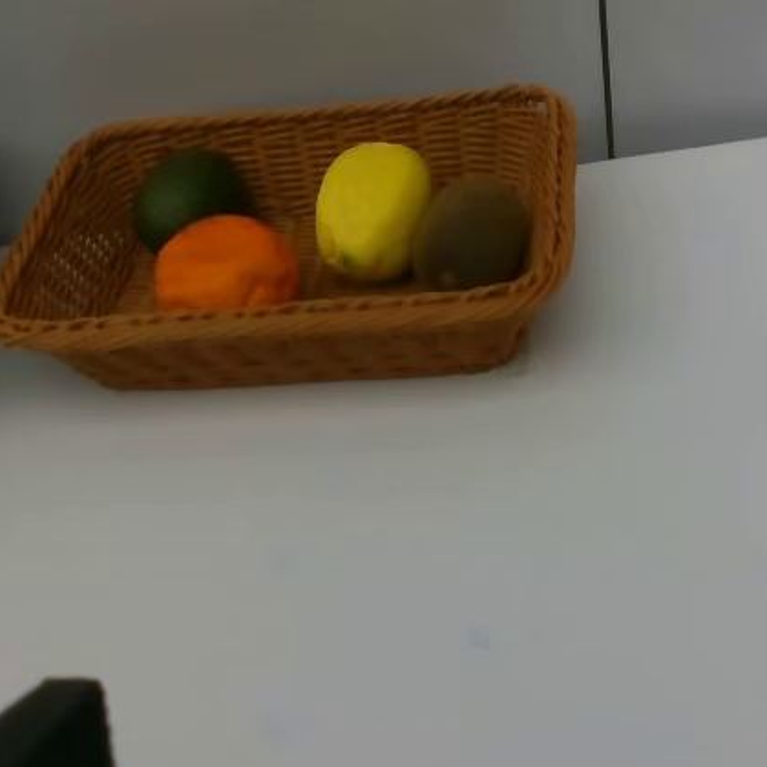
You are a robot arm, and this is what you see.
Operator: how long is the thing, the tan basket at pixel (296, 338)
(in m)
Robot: 0.288 m.
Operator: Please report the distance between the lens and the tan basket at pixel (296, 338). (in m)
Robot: 0.499 m.
